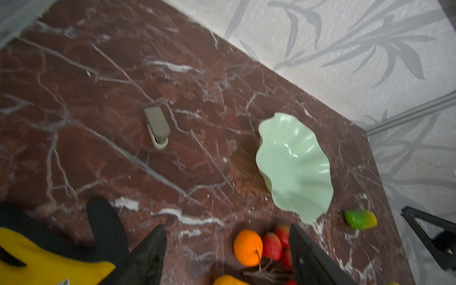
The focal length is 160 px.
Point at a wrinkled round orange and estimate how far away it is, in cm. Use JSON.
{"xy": [247, 241], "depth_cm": 26.5}
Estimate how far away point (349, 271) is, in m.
0.397
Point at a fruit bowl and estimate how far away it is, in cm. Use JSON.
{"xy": [292, 159], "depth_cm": 43.2}
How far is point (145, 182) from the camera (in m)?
0.255
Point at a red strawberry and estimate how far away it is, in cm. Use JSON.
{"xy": [271, 242], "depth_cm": 28.7}
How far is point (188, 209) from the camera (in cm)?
27.0
